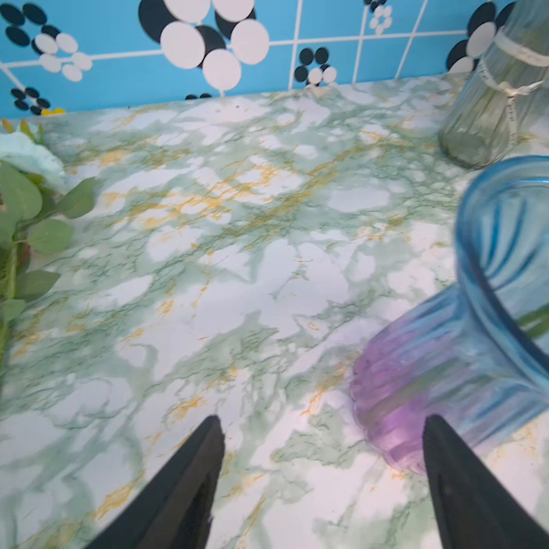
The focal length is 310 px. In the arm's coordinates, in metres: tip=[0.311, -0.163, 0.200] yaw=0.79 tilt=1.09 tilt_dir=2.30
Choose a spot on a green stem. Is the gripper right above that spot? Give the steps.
Green stem: pixel (4, 332)
Going straight down, the gripper lands at: (291, 469)
Error right in the picture ≈ -0.258 m
Error up in the picture ≈ 0.095 m
Picture right, in the arm's axes = (cos(yaw), sin(yaw)) = (cos(0.79), sin(0.79)) = (0.704, 0.710)
Picture up, in the arm's axes = (-sin(yaw), cos(yaw)) = (-0.710, 0.704)
Move = error right · picture right + error up · picture up = -0.258 · (0.704, 0.710) + 0.095 · (-0.710, 0.704) = (-0.249, -0.116) m
New position = tip + move = (0.311, -0.163) + (-0.249, -0.116) = (0.062, -0.279) m
Length of the move = √((-0.249)² + (-0.116)²) = 0.275 m
Lined up (within 0.02 m)? 0.275 ≥ 0.02, so no
